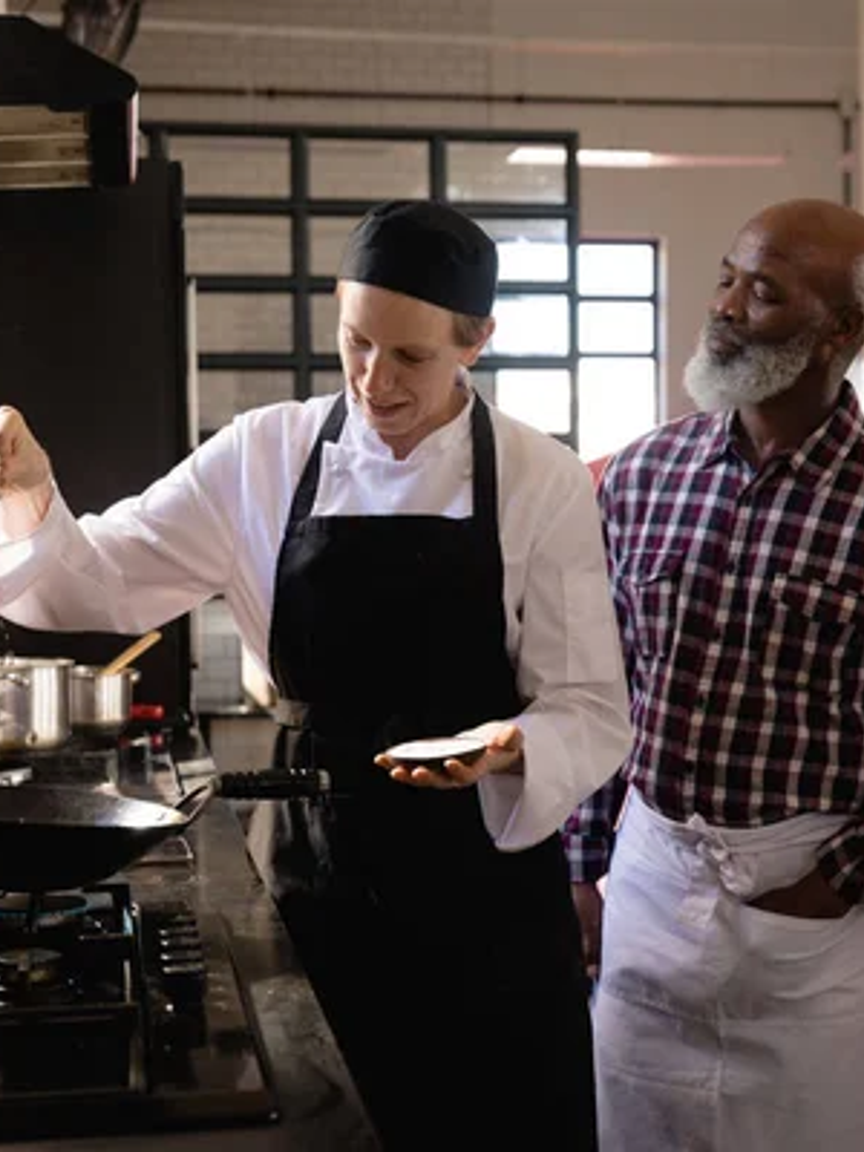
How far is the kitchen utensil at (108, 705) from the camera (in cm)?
335.5
